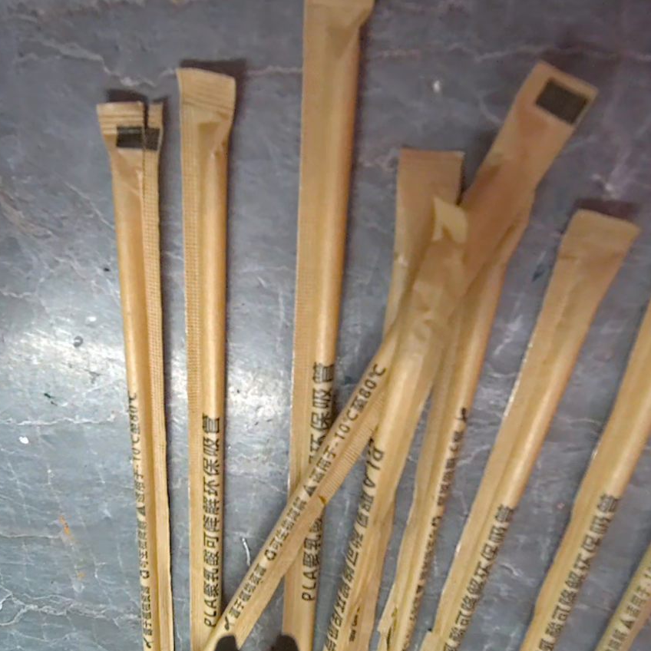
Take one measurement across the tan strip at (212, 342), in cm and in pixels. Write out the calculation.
Physical span ≈ 16.9 cm
Edge pixels: (206, 71), (218, 614)
Span in pixels = √((218 − 206)² + (614 − 71)²) = 543 px
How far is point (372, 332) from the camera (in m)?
0.15
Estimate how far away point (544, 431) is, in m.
0.15
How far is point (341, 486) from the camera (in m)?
0.17
